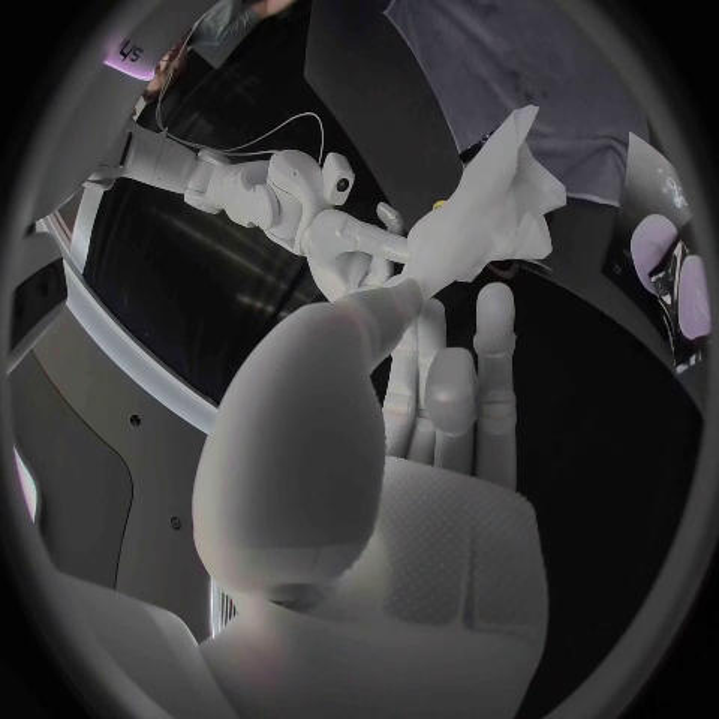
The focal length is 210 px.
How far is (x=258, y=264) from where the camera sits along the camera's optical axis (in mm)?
893

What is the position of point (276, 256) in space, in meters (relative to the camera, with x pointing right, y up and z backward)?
(-0.425, 0.412, -0.907)

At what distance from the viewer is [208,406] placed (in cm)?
112.9

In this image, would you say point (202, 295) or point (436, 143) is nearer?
point (436, 143)

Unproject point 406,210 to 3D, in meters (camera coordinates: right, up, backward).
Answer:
(0.146, 0.394, -0.589)

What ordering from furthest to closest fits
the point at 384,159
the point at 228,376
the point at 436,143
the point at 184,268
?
the point at 228,376
the point at 184,268
the point at 384,159
the point at 436,143

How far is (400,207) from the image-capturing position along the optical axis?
0.61m

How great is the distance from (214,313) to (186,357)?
352mm

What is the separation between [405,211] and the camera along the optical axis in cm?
60.2

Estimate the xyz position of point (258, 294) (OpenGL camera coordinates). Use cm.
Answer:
(-54.3, 27.8, -96.5)

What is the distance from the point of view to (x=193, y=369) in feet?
3.41

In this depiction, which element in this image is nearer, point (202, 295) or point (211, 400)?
point (202, 295)

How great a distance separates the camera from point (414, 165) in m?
0.40

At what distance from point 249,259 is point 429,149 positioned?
2.901 ft

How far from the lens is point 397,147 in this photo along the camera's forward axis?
1.294ft

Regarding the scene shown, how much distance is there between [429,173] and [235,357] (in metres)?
1.21

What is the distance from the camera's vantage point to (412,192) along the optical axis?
49.2 centimetres

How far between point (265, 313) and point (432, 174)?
0.96 meters

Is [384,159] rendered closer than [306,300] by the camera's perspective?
Yes

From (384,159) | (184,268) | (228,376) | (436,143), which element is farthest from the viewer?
(228,376)

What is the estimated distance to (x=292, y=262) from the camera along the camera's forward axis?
0.95 m

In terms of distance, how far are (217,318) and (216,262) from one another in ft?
0.83

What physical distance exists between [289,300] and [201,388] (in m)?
0.81
